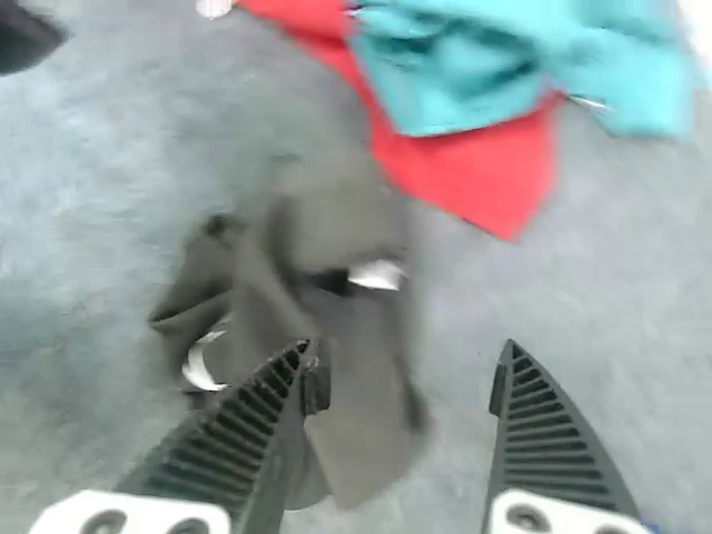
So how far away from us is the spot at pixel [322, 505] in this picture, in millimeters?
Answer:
Approx. 298 mm.
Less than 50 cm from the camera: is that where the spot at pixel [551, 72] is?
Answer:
Yes.
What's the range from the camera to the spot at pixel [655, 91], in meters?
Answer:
Approx. 0.330 m.
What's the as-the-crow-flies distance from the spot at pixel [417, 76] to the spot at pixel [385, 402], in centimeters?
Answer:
Approx. 19.0 cm.
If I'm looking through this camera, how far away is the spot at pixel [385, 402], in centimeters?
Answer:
Approx. 30.8 cm.
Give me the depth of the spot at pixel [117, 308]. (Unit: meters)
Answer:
Approx. 0.279 m.
